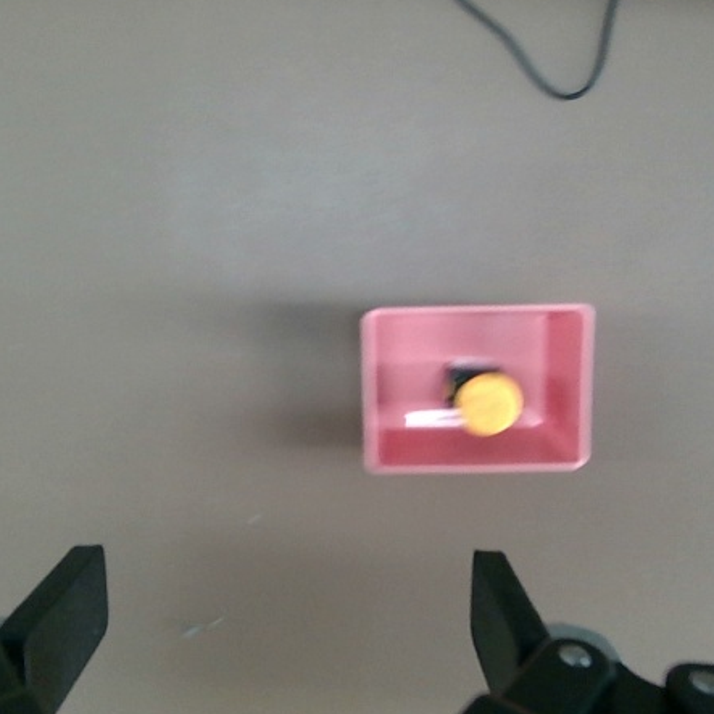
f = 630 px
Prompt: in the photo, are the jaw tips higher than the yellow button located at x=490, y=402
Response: no

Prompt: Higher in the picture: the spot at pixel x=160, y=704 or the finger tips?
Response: the finger tips

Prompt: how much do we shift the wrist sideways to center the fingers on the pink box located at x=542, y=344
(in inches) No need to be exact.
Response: right 7 in

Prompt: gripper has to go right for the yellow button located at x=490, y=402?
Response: yes

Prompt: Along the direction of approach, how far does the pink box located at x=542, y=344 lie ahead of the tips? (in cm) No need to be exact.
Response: approximately 31 cm

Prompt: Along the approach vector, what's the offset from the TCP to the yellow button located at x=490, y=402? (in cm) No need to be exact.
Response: approximately 23 cm

